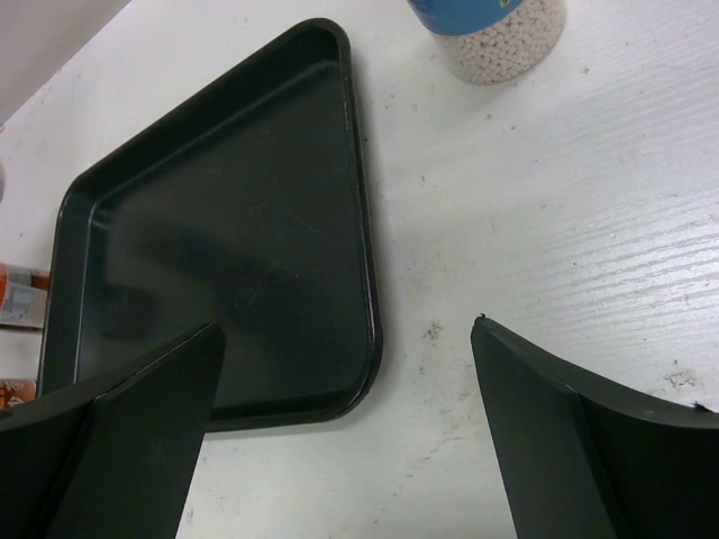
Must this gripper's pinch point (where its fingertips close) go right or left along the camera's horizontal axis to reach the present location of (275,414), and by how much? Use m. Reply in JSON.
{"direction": "left", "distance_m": 0.039}

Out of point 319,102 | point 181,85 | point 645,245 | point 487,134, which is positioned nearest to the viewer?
point 645,245

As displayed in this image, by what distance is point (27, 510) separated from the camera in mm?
65

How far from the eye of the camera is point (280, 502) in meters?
0.238

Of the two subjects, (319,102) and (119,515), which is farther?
(319,102)

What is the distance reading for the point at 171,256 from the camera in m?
0.342

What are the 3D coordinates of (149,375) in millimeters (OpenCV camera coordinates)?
(-47, 23, 99)

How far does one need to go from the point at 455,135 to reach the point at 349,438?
16.3 cm

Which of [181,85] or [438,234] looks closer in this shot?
[438,234]

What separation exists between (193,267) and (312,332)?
126 millimetres

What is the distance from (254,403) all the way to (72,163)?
0.393 meters

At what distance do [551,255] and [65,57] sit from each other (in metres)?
0.671

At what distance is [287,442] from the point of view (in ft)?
0.800

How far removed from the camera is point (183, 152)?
0.362 meters

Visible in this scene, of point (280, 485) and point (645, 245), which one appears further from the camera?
point (280, 485)

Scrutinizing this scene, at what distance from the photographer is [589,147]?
187 mm

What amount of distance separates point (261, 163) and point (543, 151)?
0.185 meters

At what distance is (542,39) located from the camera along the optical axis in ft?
0.643

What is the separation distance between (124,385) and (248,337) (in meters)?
0.186

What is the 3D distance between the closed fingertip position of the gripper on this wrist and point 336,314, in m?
0.093

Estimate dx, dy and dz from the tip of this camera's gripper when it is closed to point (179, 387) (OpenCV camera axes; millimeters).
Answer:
(-42, 10, -36)

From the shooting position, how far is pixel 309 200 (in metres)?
0.271

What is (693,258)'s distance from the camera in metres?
0.159

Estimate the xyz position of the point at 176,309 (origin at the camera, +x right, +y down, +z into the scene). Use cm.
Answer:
(-13.5, 2.6, 32.3)

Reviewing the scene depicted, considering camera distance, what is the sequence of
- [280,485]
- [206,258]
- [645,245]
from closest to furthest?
[645,245] → [280,485] → [206,258]

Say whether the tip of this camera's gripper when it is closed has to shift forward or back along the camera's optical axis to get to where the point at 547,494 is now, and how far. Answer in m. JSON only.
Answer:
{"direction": "back", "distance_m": 0.062}

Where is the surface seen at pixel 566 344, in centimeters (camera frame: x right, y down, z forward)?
(8.2, 2.8, 17.7)
